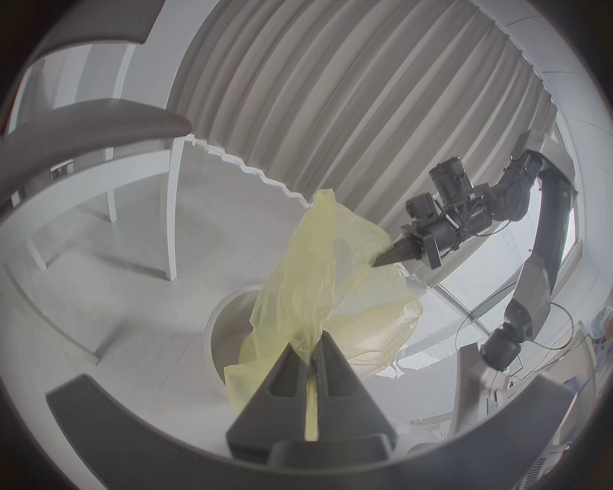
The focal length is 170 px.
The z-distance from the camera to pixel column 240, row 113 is 106.2 cm.
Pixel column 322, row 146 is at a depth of 112.3 cm.
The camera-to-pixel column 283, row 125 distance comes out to 110.4 cm.
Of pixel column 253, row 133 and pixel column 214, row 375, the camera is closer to pixel column 214, row 375.
